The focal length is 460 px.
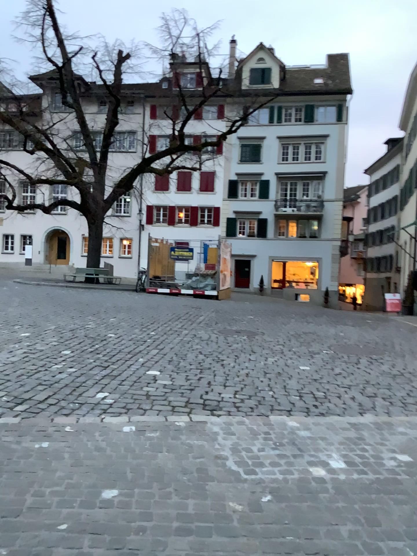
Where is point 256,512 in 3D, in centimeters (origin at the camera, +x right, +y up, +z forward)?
(26, -130, 246)

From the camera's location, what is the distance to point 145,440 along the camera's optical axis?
11.0ft

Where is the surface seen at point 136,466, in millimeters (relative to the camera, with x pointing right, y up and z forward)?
(-450, -1240, 2908)

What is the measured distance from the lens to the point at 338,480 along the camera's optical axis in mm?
2912

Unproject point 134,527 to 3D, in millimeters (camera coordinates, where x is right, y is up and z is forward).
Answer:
(-362, -1268, 2266)

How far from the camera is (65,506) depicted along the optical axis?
2398mm

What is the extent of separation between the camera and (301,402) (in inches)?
178

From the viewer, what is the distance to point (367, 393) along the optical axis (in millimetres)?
4844

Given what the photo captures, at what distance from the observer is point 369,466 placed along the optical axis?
314 centimetres

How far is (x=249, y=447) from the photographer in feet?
11.0

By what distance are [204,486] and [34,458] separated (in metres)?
1.14

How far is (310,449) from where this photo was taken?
338cm

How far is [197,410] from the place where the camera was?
4176 millimetres

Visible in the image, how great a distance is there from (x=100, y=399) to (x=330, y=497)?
2.40 m
